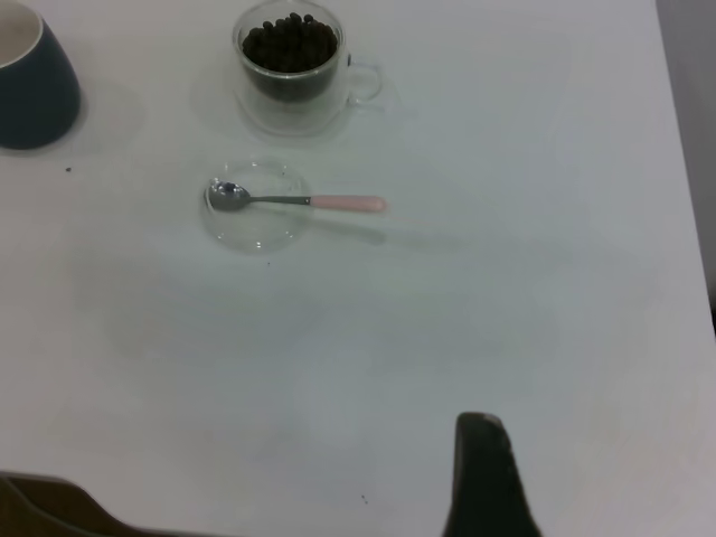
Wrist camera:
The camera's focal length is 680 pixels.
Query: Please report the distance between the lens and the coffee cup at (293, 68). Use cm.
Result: About 54.2 centimeters
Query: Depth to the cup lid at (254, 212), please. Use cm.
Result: About 54.0 centimeters
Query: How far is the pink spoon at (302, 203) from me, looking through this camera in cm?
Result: About 54.5 centimeters
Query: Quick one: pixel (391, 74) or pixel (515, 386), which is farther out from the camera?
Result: Pixel (391, 74)
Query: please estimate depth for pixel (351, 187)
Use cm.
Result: About 55.6 centimeters
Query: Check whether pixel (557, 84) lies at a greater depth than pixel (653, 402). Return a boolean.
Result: True
